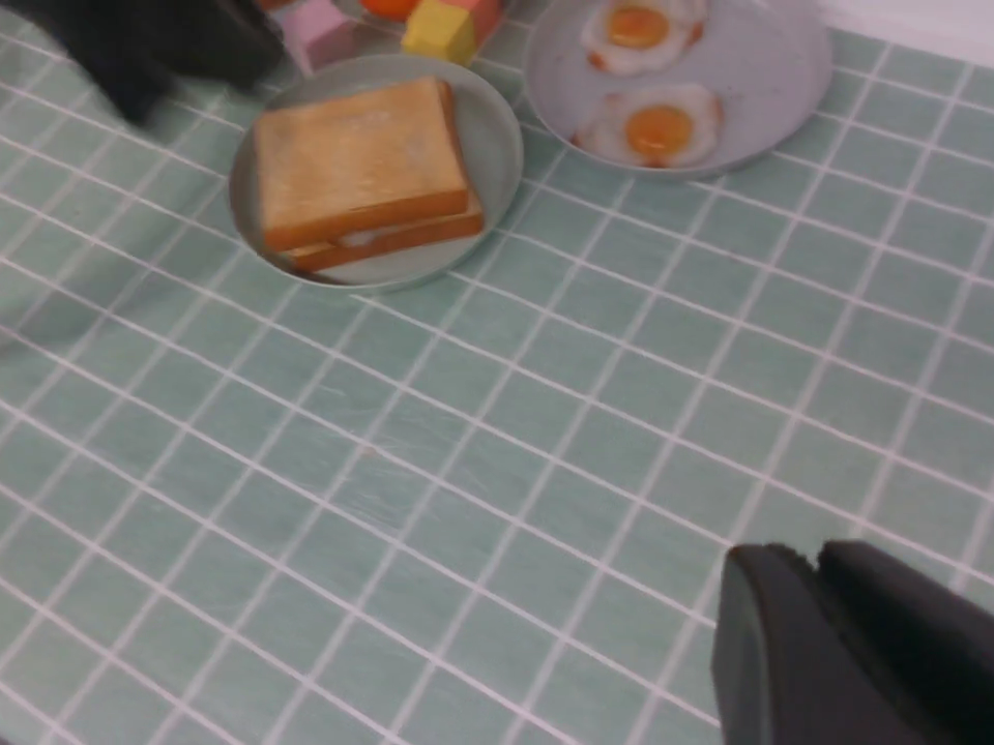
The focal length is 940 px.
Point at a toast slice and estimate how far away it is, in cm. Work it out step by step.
Pixel: (361, 169)
Edges: (259, 184), (458, 142)
Apparent span = sqrt((458 - 259)^2 + (184 - 142)^2) = 203 px
Actual span: about 11.8 cm
Depth = focal length * actual span / apparent span = 940 * 11.8 / 203 = 54.6 cm
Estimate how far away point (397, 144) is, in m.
0.545
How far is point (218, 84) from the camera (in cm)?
37.2
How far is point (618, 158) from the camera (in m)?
0.574
